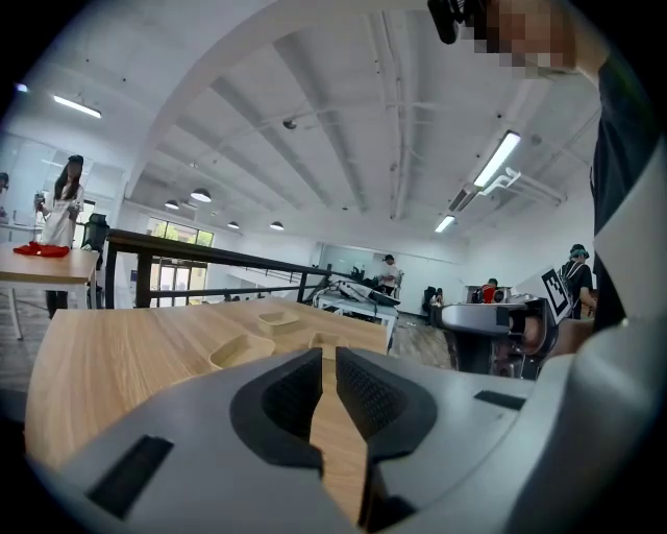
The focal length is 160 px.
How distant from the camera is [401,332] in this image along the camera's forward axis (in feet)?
10.728

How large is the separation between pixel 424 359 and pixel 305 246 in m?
5.627

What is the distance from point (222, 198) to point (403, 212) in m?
7.195

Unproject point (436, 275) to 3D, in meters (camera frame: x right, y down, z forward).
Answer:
(3.634, 0.224, 4.925)

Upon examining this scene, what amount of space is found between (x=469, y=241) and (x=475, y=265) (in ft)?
3.667

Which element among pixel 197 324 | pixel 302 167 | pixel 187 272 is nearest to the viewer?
pixel 197 324

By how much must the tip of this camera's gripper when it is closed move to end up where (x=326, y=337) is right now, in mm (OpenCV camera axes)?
(-26, 195, 440)

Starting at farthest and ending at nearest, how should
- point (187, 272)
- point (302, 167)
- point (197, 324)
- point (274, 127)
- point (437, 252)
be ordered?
point (187, 272)
point (437, 252)
point (302, 167)
point (274, 127)
point (197, 324)

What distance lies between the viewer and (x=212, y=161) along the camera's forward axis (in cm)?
333.1

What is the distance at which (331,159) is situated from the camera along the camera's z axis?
11.352 feet

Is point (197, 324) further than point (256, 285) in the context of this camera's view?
No

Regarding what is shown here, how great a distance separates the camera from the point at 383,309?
1.568 metres

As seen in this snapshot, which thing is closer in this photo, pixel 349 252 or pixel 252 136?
pixel 252 136

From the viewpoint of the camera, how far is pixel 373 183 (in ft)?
13.263

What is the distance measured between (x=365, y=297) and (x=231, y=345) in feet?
4.608

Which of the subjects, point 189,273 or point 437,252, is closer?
point 437,252

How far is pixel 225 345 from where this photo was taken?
335 millimetres

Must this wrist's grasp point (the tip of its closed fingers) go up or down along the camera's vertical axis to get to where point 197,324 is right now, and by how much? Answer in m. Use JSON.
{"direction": "down", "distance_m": 0.141}

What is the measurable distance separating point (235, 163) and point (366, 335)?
511.5cm

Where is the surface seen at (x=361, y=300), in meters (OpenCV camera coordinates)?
(0.309, 0.332, 1.630)

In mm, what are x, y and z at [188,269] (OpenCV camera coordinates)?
(-6383, 6, 5617)

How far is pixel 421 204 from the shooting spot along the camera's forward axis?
4.211 meters

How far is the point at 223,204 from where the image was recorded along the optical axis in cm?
595.3

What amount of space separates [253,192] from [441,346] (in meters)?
7.438

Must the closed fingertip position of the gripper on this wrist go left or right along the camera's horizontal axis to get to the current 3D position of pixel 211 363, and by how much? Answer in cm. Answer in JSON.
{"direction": "left", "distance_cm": 25.4}

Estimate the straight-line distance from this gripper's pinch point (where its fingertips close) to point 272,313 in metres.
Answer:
0.625

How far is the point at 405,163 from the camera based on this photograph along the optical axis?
8.538 ft
